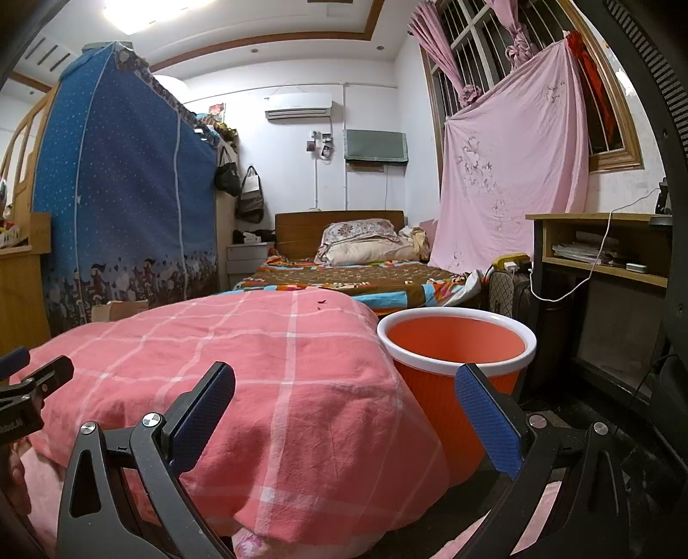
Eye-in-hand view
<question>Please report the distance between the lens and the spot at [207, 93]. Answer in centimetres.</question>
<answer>245.2 cm.</answer>
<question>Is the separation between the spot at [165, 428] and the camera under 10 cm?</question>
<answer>Yes.</answer>
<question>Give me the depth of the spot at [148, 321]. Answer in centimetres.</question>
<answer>35.4 cm.</answer>
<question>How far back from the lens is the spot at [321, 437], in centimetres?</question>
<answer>14.9 cm.</answer>
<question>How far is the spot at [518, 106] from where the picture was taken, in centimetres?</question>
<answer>93.7 cm.</answer>
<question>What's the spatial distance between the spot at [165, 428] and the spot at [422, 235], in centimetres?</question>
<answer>255.2 cm.</answer>
